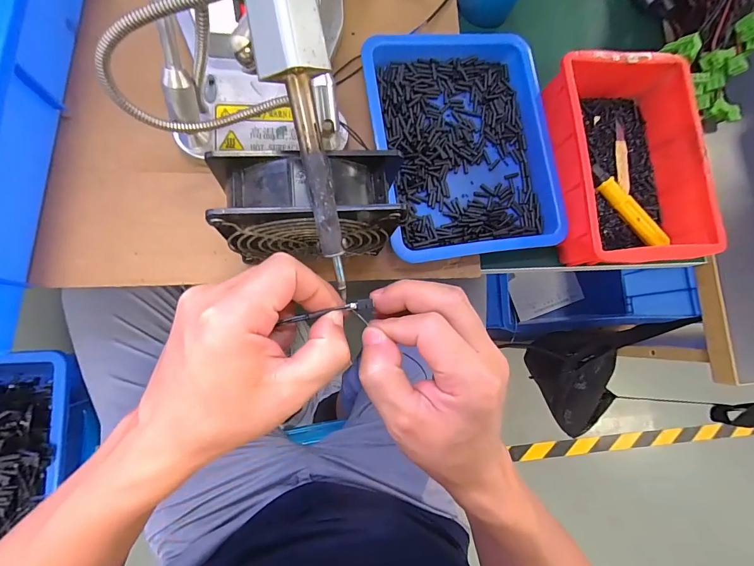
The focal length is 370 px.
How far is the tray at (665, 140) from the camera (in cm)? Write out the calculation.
Edges: (634, 52), (634, 264)
True size ≈ 20.7 cm
Size in pixels = 264 - 52 = 212 px
Depth = focal length * true size / size in pixels = 370 * 20.7 / 212 = 36.1 cm
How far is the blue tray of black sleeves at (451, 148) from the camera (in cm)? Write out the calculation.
Edges: (444, 34), (481, 254)
True size ≈ 21.3 cm
Size in pixels = sqrt((481 - 444)^2 + (254 - 34)^2) = 223 px
Depth = focal length * true size / size in pixels = 370 * 21.3 / 223 = 35.3 cm
